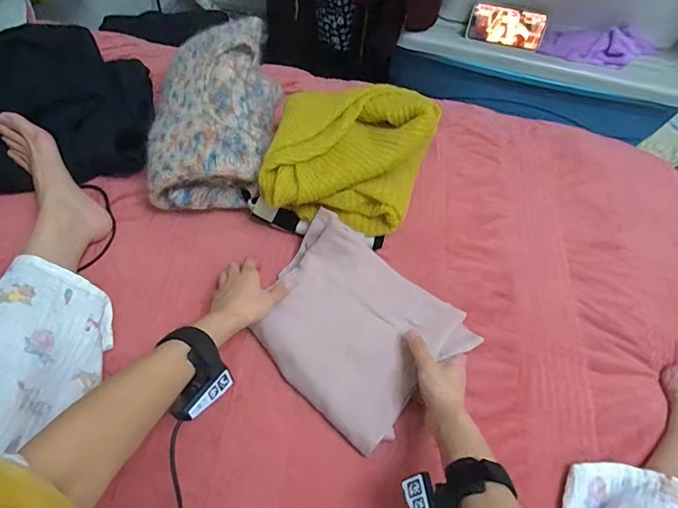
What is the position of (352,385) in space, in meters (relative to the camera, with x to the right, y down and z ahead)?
(0.015, 0.167, 0.547)

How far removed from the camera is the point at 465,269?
669 mm

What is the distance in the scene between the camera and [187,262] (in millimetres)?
630

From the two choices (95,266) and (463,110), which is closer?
(95,266)

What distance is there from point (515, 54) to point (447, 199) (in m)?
0.506

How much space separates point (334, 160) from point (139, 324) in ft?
1.160

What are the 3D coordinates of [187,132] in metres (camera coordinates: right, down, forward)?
(-0.224, -0.179, 0.613)

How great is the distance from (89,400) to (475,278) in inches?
20.88

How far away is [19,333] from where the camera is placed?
43.3cm

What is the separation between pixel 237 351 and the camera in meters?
0.553

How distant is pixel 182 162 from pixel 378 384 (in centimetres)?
40.2

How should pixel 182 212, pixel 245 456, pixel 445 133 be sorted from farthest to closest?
pixel 445 133 > pixel 182 212 > pixel 245 456

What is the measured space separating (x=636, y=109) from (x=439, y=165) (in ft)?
1.893

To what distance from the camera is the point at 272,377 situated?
550mm

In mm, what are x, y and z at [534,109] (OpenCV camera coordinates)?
(459, -343, 1063)

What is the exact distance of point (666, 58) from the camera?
994 mm

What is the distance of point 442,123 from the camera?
0.814 metres

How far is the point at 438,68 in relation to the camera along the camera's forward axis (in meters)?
1.042

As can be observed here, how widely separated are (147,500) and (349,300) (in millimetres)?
336

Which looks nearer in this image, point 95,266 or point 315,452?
point 315,452

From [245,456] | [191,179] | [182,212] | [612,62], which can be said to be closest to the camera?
[245,456]

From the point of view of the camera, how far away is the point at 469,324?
631mm

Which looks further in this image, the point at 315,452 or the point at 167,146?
the point at 167,146
